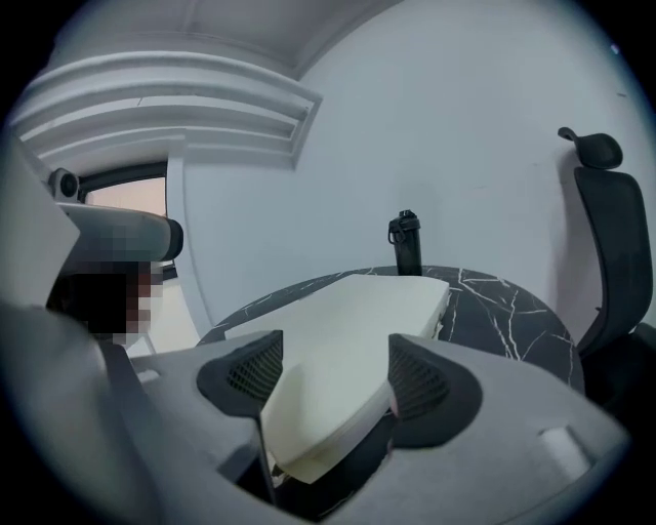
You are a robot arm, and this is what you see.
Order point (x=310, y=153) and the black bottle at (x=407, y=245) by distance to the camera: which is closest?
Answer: The black bottle at (x=407, y=245).
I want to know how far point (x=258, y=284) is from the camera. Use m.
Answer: About 1.14 m.
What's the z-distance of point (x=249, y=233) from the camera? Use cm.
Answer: About 111 cm.
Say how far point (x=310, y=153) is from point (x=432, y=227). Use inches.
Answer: About 44 in.
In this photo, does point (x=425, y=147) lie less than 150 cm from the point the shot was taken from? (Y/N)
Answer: Y.
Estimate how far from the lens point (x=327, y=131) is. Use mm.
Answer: About 995 mm.
